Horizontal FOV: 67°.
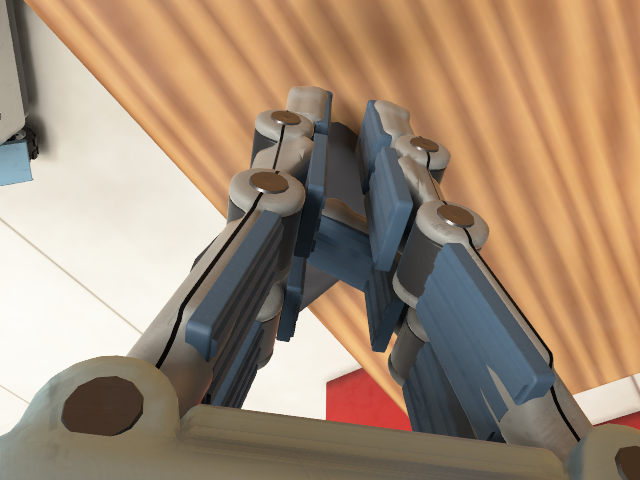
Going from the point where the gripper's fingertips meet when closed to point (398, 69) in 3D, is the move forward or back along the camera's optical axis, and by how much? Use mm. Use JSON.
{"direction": "forward", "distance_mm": 82}

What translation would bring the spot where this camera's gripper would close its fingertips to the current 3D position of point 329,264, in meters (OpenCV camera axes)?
(-0.002, 0.023, 0.001)

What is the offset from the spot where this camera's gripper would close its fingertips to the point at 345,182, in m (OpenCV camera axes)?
(0.007, -0.011, 0.073)

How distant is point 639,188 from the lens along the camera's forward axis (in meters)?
0.264

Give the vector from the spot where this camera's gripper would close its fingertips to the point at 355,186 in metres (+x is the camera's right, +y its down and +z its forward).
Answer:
(0.012, -0.009, 0.074)

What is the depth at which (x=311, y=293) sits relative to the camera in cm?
26.1

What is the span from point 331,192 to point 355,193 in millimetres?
11

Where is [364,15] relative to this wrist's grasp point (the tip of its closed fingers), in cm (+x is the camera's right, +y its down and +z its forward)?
(1.5, -8.5, 6.9)

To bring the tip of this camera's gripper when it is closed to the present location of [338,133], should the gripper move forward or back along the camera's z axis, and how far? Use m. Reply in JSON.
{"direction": "forward", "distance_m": 0.078}

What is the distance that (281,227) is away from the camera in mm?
89

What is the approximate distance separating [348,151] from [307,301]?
9.0 centimetres

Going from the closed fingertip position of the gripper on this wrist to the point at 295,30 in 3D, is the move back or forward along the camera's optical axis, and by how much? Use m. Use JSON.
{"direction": "forward", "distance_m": 0.073}

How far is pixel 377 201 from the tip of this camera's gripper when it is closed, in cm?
3.4

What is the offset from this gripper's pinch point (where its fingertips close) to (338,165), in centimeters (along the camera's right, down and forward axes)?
(0.4, -1.8, 6.9)

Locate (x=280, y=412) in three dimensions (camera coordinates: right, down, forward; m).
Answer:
(-0.139, 0.608, 1.711)

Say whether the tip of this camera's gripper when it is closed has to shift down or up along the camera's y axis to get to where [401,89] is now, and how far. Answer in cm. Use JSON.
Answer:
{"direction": "up", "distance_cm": 5.8}

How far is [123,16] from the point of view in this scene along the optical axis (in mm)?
219

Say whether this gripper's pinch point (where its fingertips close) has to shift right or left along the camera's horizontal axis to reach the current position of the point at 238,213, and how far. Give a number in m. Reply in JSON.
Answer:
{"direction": "left", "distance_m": 0.020}

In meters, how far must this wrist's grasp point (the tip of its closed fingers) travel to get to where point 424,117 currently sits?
0.117
